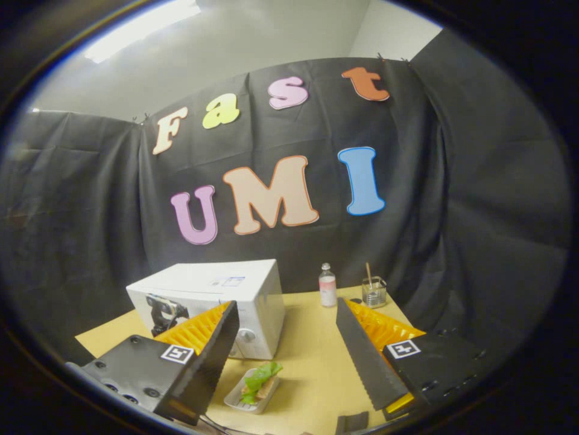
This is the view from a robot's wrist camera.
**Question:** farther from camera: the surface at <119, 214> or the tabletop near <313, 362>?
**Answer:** the surface at <119, 214>

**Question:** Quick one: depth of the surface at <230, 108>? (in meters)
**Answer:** 0.804 meters

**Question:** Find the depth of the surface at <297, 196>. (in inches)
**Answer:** 30.3 inches

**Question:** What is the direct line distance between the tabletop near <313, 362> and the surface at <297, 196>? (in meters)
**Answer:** 0.657 meters

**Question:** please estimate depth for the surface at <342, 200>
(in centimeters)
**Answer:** 74.9 centimeters

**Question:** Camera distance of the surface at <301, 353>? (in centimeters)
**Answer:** 40.4 centimeters

